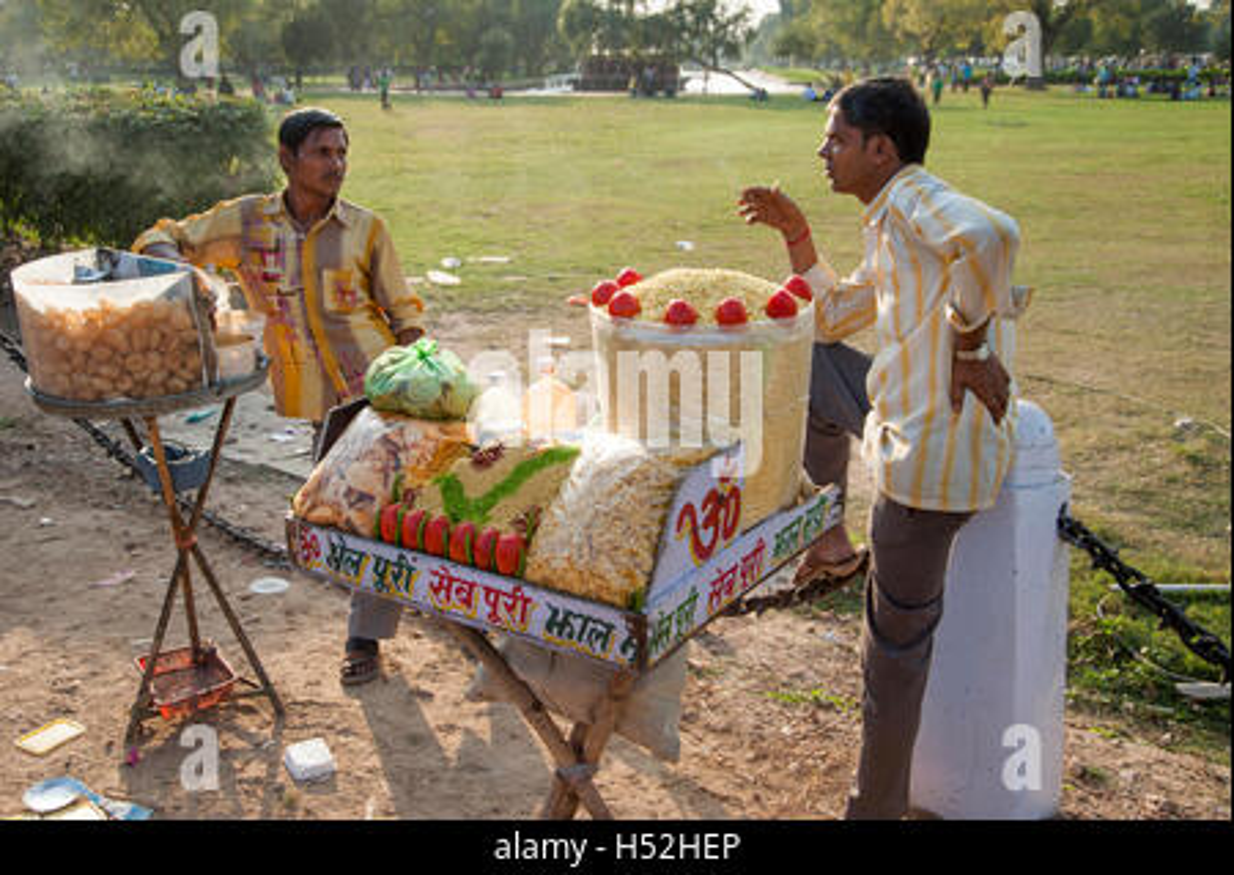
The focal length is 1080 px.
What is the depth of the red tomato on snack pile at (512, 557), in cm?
216.4
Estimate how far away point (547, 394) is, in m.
2.561
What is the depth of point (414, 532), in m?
2.277
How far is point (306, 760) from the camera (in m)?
3.176
